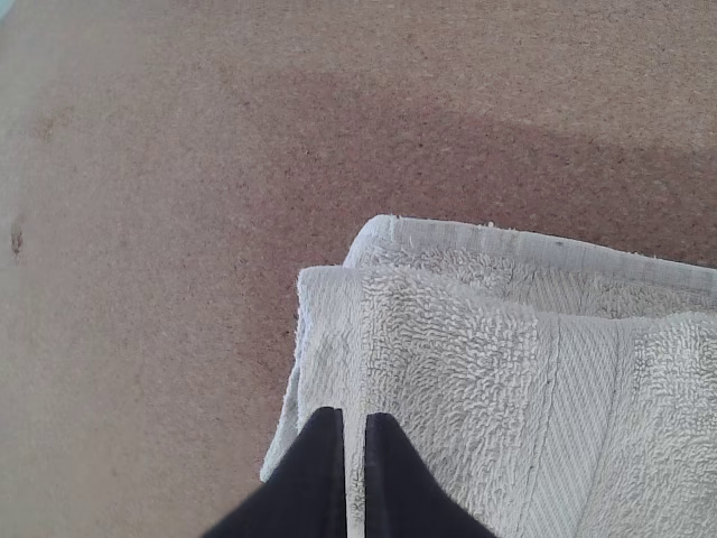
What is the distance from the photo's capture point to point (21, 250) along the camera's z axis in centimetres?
31.1

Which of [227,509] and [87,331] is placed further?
[87,331]

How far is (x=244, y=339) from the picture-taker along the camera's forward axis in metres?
0.239

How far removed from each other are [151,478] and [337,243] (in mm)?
143

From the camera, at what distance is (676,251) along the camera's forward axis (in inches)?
6.96

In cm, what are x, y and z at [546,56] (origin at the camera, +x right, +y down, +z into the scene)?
(6.3, -8.0, 19.6)

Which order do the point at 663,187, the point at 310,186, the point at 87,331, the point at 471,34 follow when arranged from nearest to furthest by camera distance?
the point at 663,187 < the point at 471,34 < the point at 310,186 < the point at 87,331

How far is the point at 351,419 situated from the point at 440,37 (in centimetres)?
14.2

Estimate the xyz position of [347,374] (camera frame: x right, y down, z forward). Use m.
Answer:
(-0.005, 0.024, 0.158)

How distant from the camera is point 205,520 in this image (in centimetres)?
24.7

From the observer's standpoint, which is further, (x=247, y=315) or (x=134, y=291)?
(x=134, y=291)

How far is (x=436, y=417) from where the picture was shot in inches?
5.94

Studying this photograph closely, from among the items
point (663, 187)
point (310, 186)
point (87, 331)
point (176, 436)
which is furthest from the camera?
point (87, 331)

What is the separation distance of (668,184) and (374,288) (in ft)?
0.345

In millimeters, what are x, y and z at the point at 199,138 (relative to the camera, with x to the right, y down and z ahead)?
(-73, -63, 255)

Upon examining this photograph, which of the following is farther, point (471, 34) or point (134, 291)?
point (134, 291)

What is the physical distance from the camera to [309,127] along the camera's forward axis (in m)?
0.233

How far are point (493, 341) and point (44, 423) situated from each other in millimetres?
269

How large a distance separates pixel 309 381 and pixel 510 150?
0.103m

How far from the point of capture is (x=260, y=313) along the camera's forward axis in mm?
236

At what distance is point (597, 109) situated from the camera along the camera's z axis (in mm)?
188

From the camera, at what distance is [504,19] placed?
20.3 cm

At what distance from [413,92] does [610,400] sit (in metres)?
0.131
